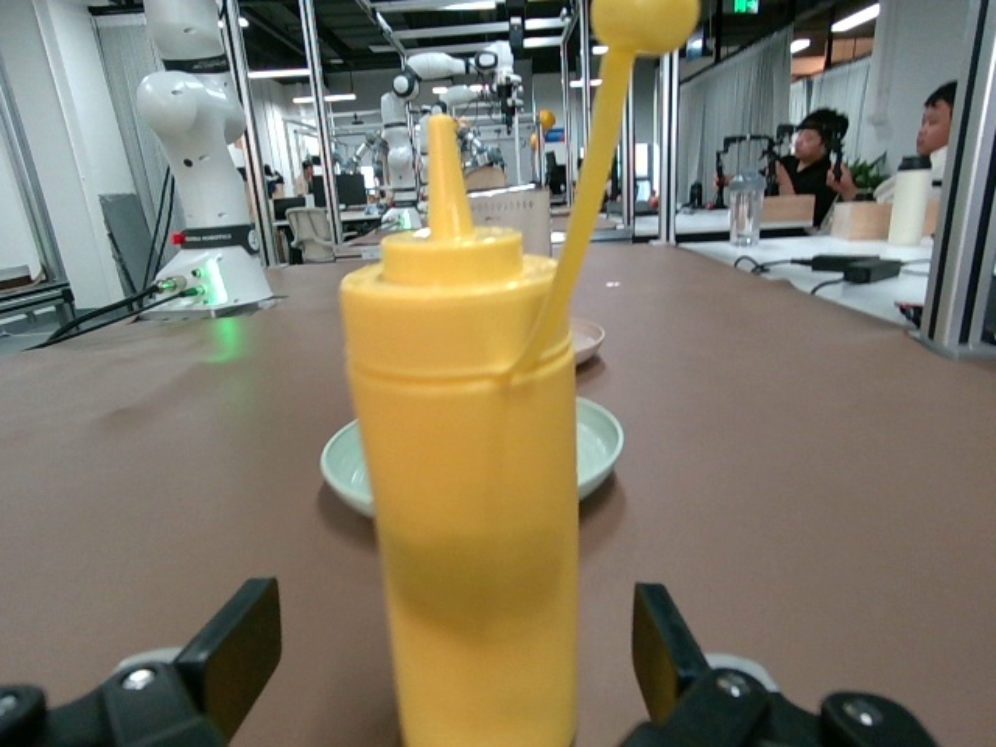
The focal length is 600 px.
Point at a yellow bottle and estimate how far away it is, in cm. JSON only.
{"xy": [469, 442], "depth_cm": 14.7}
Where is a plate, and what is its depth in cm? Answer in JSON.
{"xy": [599, 431], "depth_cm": 42.4}
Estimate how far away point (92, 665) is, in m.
0.257
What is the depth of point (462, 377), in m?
0.141
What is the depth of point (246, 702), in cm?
13.0
